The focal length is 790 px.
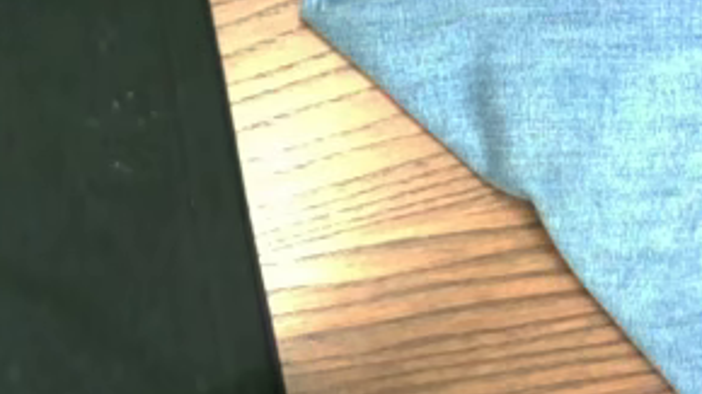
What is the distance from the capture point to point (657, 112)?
28.5 centimetres

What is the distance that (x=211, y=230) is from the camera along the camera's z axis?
28.9 centimetres

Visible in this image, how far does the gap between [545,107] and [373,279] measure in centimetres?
8.1

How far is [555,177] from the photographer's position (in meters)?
0.28

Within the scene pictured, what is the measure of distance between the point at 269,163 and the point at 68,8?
9.9 centimetres

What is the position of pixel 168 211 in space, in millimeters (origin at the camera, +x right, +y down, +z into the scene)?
(-68, 5, 288)

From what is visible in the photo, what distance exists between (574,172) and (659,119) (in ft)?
0.10

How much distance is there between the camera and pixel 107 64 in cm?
29.2

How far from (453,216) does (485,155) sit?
0.95 inches

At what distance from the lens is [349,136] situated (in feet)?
0.97

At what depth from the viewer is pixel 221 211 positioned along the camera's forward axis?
290mm

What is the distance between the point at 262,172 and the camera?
11.51 inches

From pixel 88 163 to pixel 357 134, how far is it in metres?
0.10

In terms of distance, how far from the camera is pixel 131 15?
0.29m

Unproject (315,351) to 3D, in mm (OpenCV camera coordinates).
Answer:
(-13, 57, 287)

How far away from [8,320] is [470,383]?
0.17 meters

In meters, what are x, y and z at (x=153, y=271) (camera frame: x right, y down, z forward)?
(-0.074, 0.028, 0.286)

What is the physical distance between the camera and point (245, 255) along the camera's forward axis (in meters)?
0.29
